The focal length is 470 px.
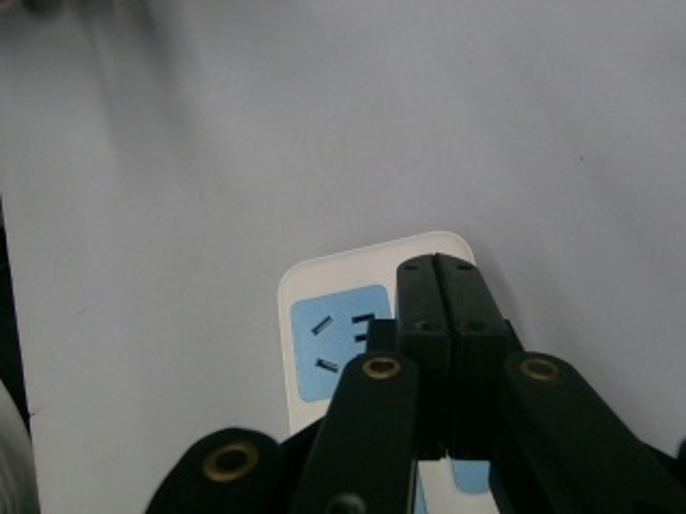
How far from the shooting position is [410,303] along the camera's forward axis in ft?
0.268

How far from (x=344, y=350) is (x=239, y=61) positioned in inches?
6.96

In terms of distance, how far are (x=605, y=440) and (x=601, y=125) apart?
6.90 inches

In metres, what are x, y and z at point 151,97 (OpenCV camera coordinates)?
(-0.103, -0.086, 0.261)

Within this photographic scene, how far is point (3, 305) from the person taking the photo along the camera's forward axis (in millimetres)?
379

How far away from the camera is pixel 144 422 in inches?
7.79

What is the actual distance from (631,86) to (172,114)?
8.76 inches

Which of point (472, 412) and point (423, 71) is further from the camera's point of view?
point (423, 71)

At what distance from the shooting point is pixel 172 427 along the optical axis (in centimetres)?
19.4

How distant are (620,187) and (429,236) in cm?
8.5

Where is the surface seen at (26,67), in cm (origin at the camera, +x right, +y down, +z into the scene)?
(-18.8, -11.3, 29.5)

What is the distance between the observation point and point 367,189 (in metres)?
0.207

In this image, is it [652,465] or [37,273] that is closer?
[652,465]

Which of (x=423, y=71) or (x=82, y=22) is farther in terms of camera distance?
(x=82, y=22)

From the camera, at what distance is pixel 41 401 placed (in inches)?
8.41

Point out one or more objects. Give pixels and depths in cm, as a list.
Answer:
- strip (329, 330): 15.9 cm

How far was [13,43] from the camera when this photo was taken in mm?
305

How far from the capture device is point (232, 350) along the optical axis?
0.199 meters
